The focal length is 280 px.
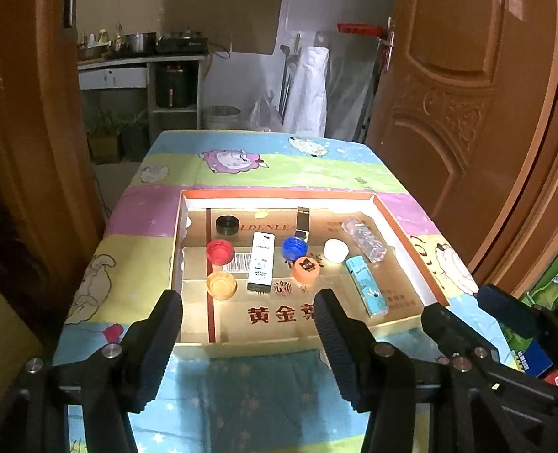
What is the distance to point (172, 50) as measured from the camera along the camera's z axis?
1.332 m

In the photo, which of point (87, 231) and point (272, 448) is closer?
point (272, 448)

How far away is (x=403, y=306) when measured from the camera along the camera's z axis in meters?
0.305

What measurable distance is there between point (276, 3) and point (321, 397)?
2320 mm

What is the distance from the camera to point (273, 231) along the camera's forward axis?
1.225 ft

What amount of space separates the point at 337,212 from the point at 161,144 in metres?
0.405

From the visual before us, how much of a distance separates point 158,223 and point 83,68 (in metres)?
1.647

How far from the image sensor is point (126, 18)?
1.445 metres

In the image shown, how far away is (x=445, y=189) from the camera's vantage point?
2.430 ft

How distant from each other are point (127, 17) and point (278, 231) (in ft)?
7.226

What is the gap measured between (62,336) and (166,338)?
20.7cm

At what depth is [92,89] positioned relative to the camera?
1402 mm

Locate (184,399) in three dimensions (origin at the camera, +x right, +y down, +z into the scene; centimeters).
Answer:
(-7.4, 14.3, 19.0)

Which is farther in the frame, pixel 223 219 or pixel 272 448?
pixel 223 219

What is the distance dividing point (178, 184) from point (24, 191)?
27.8 cm

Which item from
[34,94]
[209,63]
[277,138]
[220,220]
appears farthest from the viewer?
[209,63]

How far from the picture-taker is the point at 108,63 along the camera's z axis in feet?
4.052

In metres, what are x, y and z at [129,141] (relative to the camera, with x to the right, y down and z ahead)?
(-1.015, -0.587, 1.660)

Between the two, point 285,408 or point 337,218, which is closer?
point 285,408

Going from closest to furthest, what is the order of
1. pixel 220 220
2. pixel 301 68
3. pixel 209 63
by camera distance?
pixel 220 220
pixel 301 68
pixel 209 63

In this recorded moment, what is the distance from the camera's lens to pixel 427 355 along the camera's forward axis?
0.254 m

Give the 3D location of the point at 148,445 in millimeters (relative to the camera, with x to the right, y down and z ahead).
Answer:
(-95, 171, 150)

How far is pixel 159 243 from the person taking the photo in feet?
1.063
